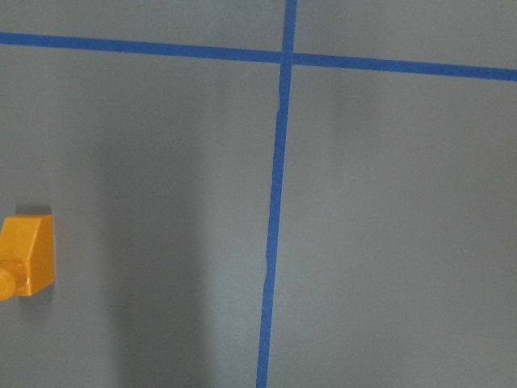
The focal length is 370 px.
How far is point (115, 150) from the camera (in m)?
0.336
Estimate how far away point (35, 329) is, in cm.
35.2
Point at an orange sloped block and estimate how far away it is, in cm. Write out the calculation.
Location: (26, 255)
Opposite edges: (27, 215), (27, 296)
Size in the image = 296 - 215 = 81 px
Real size: about 6.8 cm
Distance = focal length * real size / size in the image = 370 * 6.8 / 81 = 31.1 cm
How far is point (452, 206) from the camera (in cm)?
34.6
